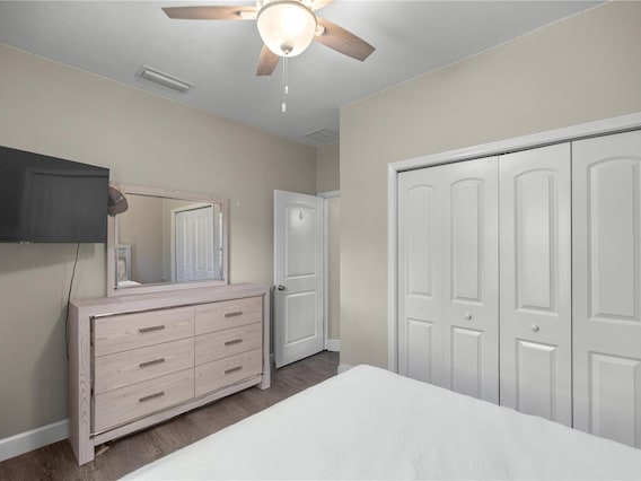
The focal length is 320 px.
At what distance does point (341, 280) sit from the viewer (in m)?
3.11

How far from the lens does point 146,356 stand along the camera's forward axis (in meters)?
2.22

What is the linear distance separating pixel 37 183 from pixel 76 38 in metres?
0.96

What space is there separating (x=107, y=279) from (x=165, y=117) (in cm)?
146

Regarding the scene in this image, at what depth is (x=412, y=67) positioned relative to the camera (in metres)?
2.40

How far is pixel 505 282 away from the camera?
2.17m

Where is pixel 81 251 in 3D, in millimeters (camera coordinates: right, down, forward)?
(-1769, 78, 2315)

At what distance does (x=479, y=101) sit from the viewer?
2273mm

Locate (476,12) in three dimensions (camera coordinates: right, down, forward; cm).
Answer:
(91, -132, 186)

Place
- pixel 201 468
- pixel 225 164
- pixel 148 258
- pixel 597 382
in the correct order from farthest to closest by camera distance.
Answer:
1. pixel 225 164
2. pixel 148 258
3. pixel 597 382
4. pixel 201 468

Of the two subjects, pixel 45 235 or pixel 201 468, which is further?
pixel 45 235

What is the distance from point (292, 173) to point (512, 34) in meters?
2.49

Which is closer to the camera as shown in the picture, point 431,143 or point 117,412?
point 117,412

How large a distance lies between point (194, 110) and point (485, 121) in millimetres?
2496

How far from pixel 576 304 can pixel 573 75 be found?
4.48ft

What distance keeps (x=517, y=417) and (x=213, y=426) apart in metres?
2.04

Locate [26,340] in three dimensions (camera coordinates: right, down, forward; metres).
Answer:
(-1.97, 0.67, 2.09)

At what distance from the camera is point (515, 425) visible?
1.28 metres

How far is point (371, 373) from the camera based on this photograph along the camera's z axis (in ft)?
5.78

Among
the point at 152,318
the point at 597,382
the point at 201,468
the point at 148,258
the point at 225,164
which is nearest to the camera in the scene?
the point at 201,468

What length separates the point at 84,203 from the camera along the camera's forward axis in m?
2.06

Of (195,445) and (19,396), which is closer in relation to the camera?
(195,445)

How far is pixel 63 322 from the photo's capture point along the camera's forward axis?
2.23 metres
